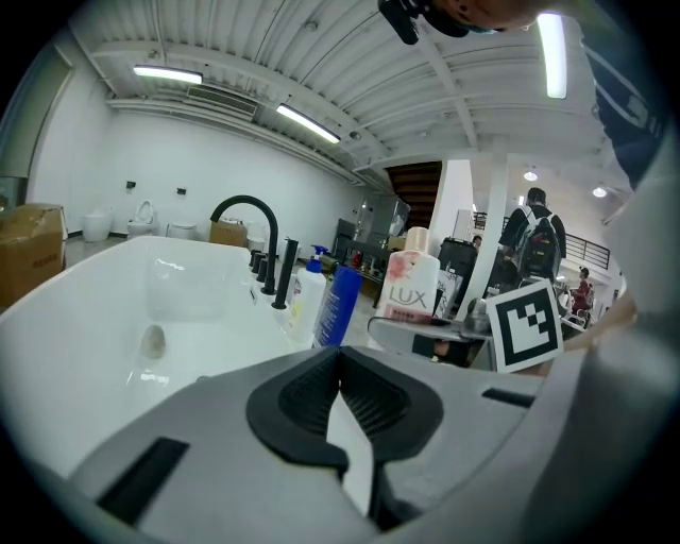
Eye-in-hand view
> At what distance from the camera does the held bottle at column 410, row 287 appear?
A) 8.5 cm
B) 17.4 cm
B)
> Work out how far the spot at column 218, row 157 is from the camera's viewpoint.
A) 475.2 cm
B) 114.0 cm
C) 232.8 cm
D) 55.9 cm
C)
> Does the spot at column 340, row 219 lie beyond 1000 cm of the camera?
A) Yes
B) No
B)
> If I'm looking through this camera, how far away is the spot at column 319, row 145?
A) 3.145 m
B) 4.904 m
A)
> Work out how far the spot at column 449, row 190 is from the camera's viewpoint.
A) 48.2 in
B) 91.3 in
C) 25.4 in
B)
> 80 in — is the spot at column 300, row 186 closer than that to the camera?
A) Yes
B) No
B)
